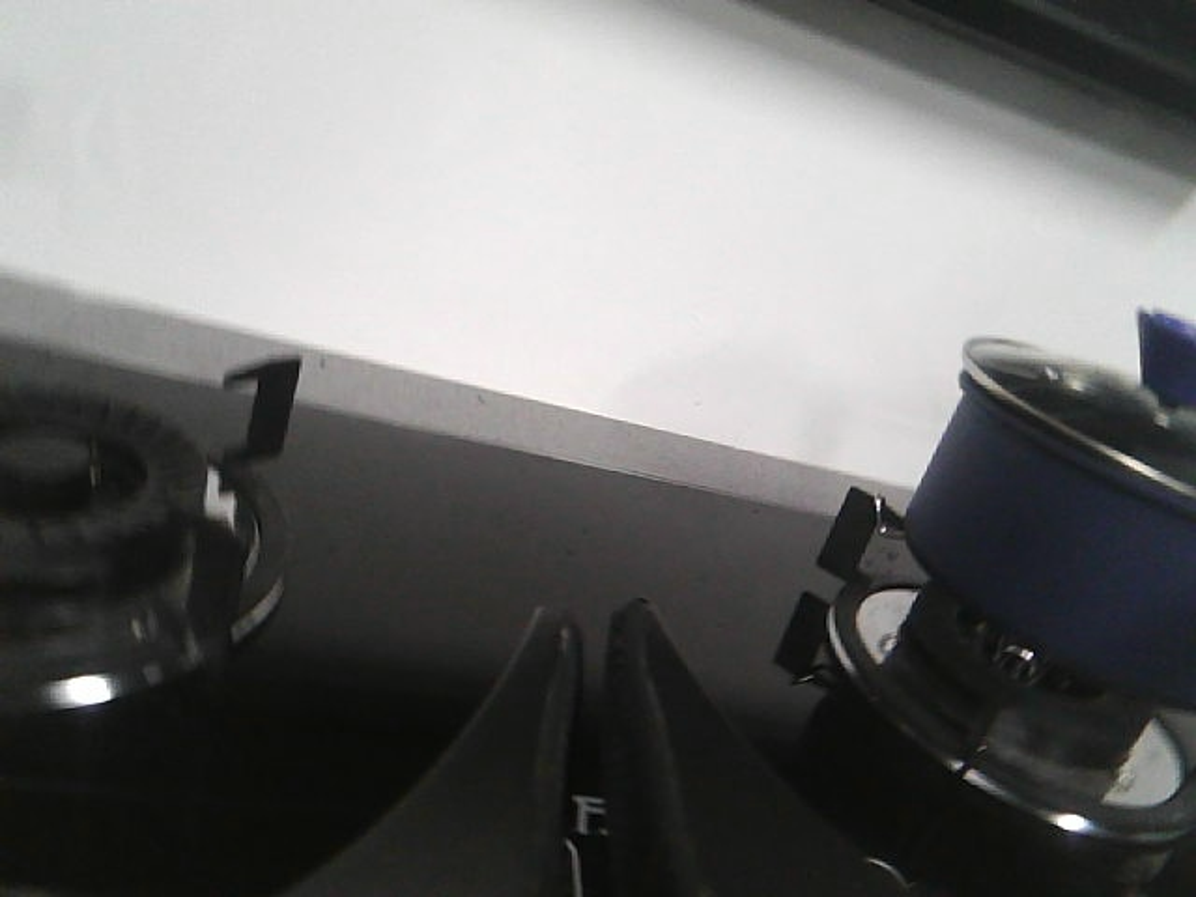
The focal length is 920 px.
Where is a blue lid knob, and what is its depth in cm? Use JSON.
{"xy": [1165, 335], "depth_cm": 37.5}
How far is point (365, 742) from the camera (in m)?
0.303
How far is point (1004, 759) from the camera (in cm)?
37.6
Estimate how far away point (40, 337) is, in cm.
49.4
